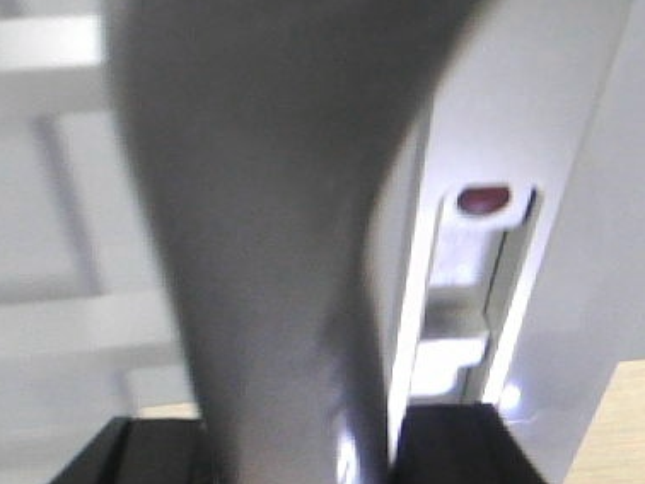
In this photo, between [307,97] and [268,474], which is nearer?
[307,97]

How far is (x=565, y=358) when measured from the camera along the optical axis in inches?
10.75

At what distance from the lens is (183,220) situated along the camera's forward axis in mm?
70

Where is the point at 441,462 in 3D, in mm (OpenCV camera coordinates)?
(14, 27, 102)

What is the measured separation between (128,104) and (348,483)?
6.0 cm

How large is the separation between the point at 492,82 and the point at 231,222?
0.116 metres

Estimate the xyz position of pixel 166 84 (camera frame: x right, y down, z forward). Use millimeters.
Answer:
(-11, -12, 61)

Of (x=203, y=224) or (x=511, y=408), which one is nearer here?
(x=203, y=224)

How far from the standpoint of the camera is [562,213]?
0.216 m

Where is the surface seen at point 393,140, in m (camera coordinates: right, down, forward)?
(0.005, -0.008, 0.065)

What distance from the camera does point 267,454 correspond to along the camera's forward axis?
96 mm

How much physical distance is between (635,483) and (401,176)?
1.103 meters

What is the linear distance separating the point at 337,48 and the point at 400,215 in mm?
151

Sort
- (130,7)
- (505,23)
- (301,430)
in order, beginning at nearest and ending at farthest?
1. (130,7)
2. (301,430)
3. (505,23)

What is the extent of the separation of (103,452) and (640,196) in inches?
6.54

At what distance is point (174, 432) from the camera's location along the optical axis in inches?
4.23

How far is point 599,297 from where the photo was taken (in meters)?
0.248

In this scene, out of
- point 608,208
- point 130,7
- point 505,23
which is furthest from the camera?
point 608,208

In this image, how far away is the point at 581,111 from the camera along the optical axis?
0.598 ft

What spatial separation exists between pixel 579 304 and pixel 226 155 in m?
0.203

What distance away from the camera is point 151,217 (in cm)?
7.1

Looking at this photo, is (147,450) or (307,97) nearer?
(307,97)

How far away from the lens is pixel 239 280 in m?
0.075
